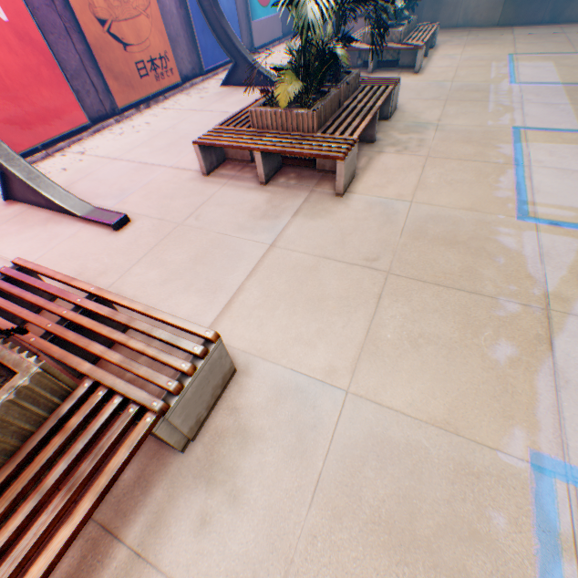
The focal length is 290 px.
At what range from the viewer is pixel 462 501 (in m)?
1.89

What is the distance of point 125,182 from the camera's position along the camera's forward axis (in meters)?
5.44

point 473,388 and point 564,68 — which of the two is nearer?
point 473,388

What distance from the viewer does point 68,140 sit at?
6.96m

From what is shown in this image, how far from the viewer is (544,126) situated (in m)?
5.41

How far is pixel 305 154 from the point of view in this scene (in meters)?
4.17

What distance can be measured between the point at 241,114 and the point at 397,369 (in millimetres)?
5374

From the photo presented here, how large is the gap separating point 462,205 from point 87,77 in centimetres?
888

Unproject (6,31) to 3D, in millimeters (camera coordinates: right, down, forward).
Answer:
(-5393, -4924, 5565)

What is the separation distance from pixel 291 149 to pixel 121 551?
4662mm

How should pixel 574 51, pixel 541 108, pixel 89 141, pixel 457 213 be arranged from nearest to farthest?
pixel 457 213
pixel 541 108
pixel 89 141
pixel 574 51

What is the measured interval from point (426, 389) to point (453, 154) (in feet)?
14.5

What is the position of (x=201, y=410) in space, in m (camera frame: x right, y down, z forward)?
(-0.68, 0.95, 2.27)

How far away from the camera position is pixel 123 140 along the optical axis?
6971 mm

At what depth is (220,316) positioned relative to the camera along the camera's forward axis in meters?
3.09

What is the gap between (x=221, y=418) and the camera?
238cm

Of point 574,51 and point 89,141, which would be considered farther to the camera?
point 574,51

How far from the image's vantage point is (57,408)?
1910 millimetres

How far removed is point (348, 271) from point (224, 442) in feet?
7.02

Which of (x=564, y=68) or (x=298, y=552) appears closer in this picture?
(x=298, y=552)

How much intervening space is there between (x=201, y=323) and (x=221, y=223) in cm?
177

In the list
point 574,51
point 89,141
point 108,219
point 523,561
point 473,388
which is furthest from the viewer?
point 574,51

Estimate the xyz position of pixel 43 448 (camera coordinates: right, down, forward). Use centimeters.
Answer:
(-163, 106, 194)
